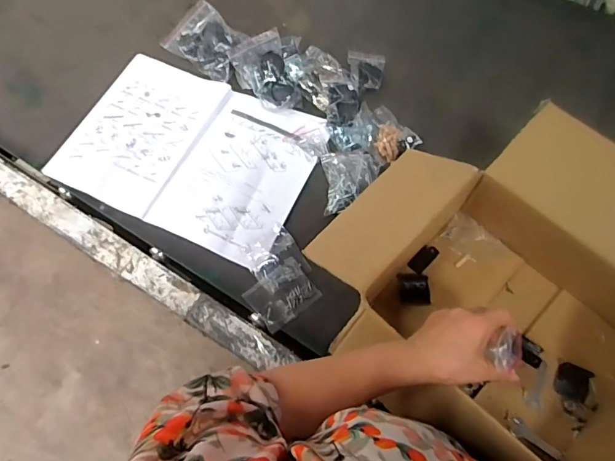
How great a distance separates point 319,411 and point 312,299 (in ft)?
0.862

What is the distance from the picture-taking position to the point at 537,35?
87.0 cm

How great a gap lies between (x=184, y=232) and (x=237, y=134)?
0.648ft

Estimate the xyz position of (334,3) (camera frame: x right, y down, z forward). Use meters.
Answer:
(0.055, -0.457, 0.882)

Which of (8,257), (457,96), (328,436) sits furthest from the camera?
(8,257)

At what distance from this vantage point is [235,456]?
250 millimetres

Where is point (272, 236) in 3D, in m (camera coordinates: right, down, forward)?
(-0.054, 0.010, 0.679)

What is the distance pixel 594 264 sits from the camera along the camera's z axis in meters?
0.563

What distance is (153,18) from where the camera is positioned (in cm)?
87.5

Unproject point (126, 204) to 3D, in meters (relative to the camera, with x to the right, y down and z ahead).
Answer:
(-0.292, -0.041, 0.708)

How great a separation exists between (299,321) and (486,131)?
1.535 ft

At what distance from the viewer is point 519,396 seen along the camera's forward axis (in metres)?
0.587

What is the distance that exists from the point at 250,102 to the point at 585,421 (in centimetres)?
70.5

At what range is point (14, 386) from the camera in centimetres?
145.9

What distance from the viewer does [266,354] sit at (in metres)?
0.621

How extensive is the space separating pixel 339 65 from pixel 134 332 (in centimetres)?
117.4

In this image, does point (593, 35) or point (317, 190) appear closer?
point (317, 190)

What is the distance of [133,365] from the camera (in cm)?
148.3

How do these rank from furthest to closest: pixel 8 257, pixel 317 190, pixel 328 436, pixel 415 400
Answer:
1. pixel 8 257
2. pixel 317 190
3. pixel 415 400
4. pixel 328 436

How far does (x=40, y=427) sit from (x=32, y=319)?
364 mm

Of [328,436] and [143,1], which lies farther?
[143,1]

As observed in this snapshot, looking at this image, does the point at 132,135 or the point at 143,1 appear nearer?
the point at 132,135

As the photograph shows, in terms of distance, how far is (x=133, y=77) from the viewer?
2.678ft
